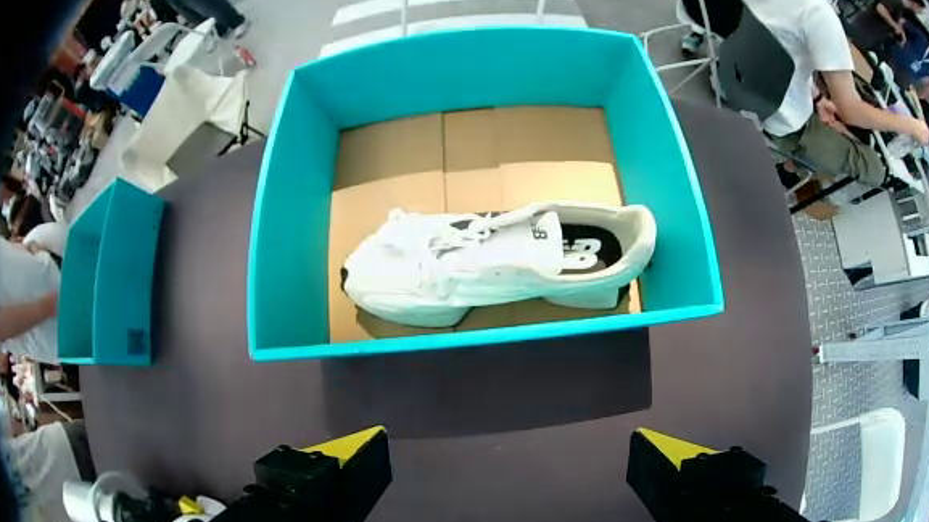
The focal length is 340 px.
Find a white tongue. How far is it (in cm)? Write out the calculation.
Position in the image: (528, 244)
Endpoints: (482, 243), (562, 243)
Span in pixels = 562 - 482 = 80 px
Real span ≈ 6.4 cm
Depth = focal length × real span / span in pixels = 340 × 6.4 / 80 = 27.2 cm
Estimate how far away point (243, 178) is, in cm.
36.1
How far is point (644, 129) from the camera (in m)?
0.292
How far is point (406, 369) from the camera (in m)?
0.347
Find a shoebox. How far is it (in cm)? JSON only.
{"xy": [485, 120], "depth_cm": 37.5}
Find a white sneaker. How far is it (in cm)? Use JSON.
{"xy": [421, 269], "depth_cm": 27.1}
